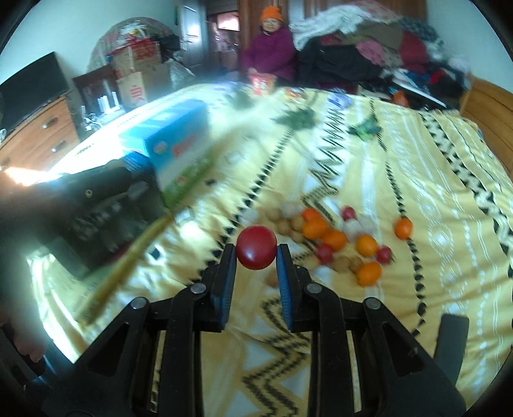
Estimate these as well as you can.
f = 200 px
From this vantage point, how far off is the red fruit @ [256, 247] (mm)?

Approximately 112 millimeters.

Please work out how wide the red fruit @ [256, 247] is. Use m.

About 0.024 meters, judging by the image.

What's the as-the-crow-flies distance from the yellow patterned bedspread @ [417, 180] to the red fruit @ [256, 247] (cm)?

Approximately 52.3 centimeters.

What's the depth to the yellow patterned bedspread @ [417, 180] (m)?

The camera is 0.388 meters from the yellow patterned bedspread @ [417, 180].

